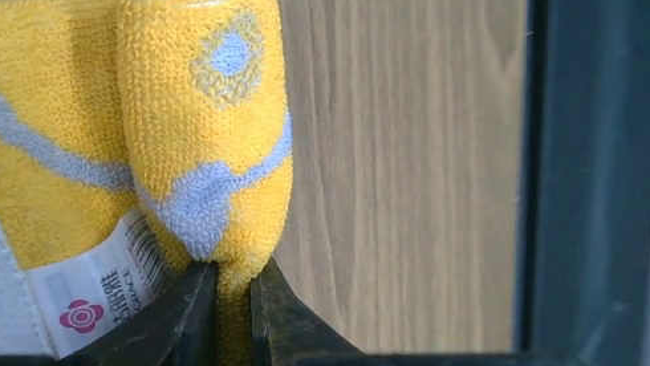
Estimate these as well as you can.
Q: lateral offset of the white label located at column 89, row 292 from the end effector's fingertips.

3.0 cm to the left

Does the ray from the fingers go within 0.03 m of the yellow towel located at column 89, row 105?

Nope

